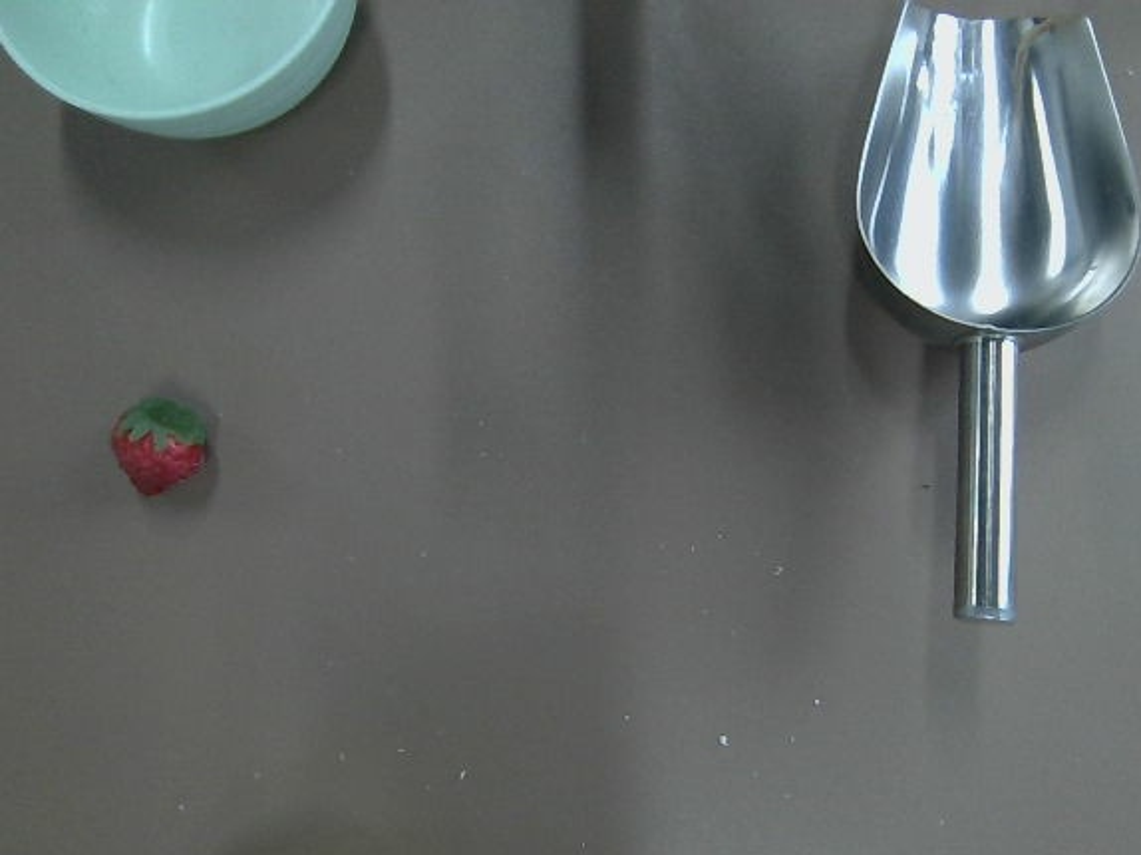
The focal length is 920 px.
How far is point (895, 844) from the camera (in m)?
0.331
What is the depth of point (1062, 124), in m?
0.336
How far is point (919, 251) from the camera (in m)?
0.329
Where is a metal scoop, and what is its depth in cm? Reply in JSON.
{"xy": [996, 187], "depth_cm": 33.7}
